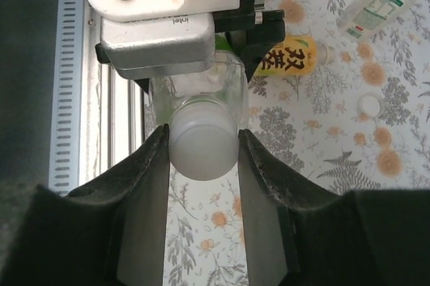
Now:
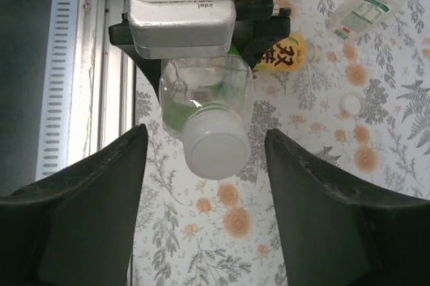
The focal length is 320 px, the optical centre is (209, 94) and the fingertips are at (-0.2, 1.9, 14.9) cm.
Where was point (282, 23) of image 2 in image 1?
[276, 27]
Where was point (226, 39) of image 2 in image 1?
[207, 53]
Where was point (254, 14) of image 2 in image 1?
[236, 25]
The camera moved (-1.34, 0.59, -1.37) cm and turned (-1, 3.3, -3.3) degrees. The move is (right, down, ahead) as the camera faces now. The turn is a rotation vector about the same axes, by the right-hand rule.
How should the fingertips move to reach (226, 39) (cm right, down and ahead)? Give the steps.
Match in image 1: (207, 53)
Lens distortion: small
Corrected for the turn = (207, 53) rotated by (1, -3.3, 3.3) degrees = (191, 47)
Disparity in x = 191 − 226 = -35 px
Pixels from centre = 191 − 209 = -18 px
Depth = (focal length × move right − pixels from centre × move ahead) / disparity = (320 × (-1.34) − (-18) × (-1.37)) / (-35) = (-428.8 − 24.66) / (-35) = -453.46 / (-35) = 13.0 cm
Right of the camera = (x − centre x) × depth / focal length = (226 − 209) × 13.0 / 320 = 0.7 cm
Down from the camera = (y − centre y) × depth / focal length = (39 − 94) × 13.0 / 320 = -2.2 cm
Offset = (right, down, depth) − fingertips = (0.7, -2.2, 13.0) − (-0.2, 1.9, 14.9) = (0.9, -4.1, -1.9) cm
Between the fingers? no
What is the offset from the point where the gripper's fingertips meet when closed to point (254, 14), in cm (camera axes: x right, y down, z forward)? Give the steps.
Match in image 1: (236, 25)
Lens distortion: small
Corrected for the turn = (236, 25) rotated by (1, -3.3, 3.3) degrees = (222, 21)
Disparity in x = 222 − 254 = -32 px
Pixels from centre = 222 − 209 = 13 px
Depth = (focal length × move right − pixels from centre × move ahead) / disparity = (320 × (-1.34) − 13 × (-1.37)) / (-32) = (-428.8 − (-17.81)) / (-32) = -410.99 / (-32) = 12.8 cm
Right of the camera = (x − centre x) × depth / focal length = (254 − 209) × 12.8 / 320 = 1.8 cm
Down from the camera = (y − centre y) × depth / focal length = (14 − 94) × 12.8 / 320 = -3.2 cm
Offset = (right, down, depth) − fingertips = (1.8, -3.2, 12.8) − (-0.2, 1.9, 14.9) = (2.0, -5.1, -2.1) cm
Between the fingers? no
